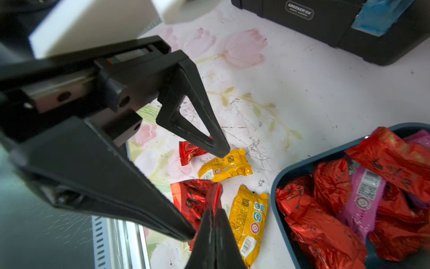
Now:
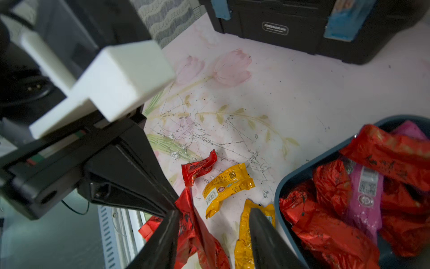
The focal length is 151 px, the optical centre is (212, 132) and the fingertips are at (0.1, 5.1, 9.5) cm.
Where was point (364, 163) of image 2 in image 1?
[369, 166]
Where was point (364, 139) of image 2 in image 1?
[375, 142]
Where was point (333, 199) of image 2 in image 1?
[331, 197]
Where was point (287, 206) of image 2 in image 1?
[282, 197]
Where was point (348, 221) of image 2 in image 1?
[342, 220]
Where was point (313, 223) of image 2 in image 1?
[307, 216]
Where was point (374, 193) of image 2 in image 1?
[373, 197]
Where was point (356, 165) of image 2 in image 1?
[359, 168]
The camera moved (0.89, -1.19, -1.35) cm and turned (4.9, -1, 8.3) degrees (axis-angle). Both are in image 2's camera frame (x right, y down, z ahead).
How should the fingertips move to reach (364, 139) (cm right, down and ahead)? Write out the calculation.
Same point in image 1: (375, 142)
Lens distortion: small
Without the rotation = (375, 142) rotated by (-4.9, 1, -8.3) degrees = (382, 131)
Parallax in x = 382 - 364 = 18 px
Pixels from centre = 382 - 212 = 170 px
Depth = (focal length · move right - pixels from centre · move ahead) / parallax = (151 · 0.89 - 170 · (-1.35)) / 18 = (134.39 - (-229.5)) / 18 = 363.89 / 18 = 20.2 cm
Right of the camera ≈ 20.5 cm
Down from the camera ≈ 0.9 cm
From the fingertips = (right, down, depth) - fingertips = (20.5, 0.9, 20.2) - (0.1, 5.1, 9.5) = (20.4, -4.2, 10.7) cm
Between the fingers? no
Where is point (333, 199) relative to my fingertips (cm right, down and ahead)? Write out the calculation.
Same point in image 1: (331, 197)
Lens distortion: small, but non-square pixels can throw off triangulation
Estimated depth ≈ 20.3 cm
Right of the camera ≈ 16.4 cm
Down from the camera ≈ 8.5 cm
From the fingertips = (right, down, depth) - fingertips = (16.4, 8.5, 20.3) - (0.1, 5.1, 9.5) = (16.3, 3.4, 10.8) cm
Between the fingers? no
